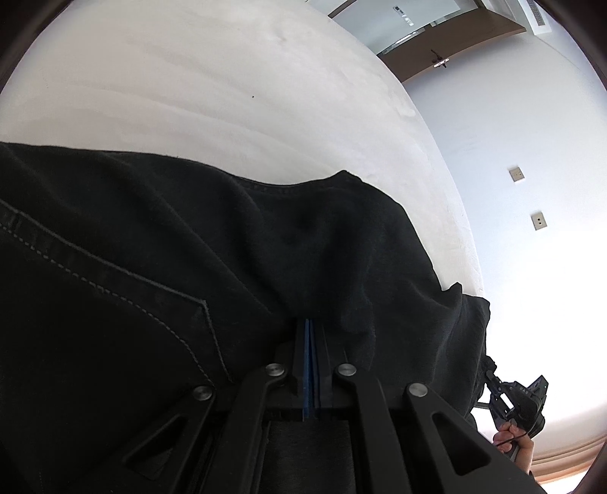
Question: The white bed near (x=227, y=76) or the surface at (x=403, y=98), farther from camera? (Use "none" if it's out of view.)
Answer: the surface at (x=403, y=98)

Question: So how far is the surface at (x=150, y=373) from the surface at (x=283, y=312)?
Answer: 7cm

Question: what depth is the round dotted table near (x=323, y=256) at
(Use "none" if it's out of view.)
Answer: none

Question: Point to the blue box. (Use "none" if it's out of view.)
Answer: none

